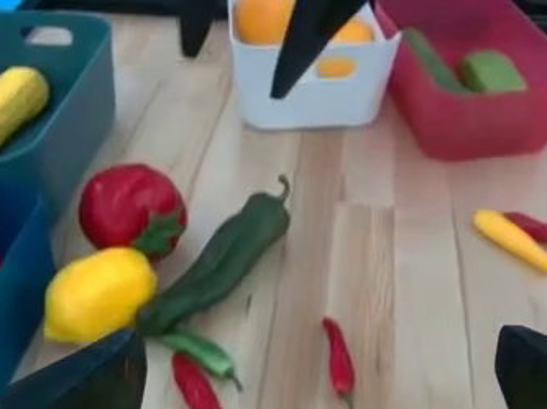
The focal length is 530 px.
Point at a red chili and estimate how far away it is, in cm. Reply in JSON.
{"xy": [193, 381], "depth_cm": 29.7}
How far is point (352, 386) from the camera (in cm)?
30.0
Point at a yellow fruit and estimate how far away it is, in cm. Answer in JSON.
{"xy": [101, 288], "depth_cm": 30.1}
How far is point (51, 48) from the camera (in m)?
0.467
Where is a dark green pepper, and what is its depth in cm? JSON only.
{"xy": [252, 230], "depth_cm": 34.9}
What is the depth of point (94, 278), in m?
0.303
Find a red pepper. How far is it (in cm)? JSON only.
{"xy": [342, 370], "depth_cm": 30.2}
